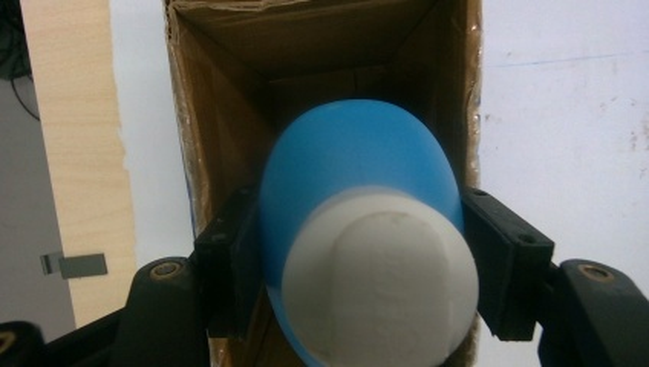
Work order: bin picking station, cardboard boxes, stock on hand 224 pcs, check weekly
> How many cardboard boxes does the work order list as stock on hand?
224 pcs
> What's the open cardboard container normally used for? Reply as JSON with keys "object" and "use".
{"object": "cardboard box", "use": "storing or shipping items"}
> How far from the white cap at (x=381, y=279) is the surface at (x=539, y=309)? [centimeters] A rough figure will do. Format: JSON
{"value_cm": 4}
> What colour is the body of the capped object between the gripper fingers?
It's blue.
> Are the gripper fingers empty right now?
No, they're around an object.
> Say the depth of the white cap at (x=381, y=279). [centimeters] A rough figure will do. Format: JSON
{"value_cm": 6}
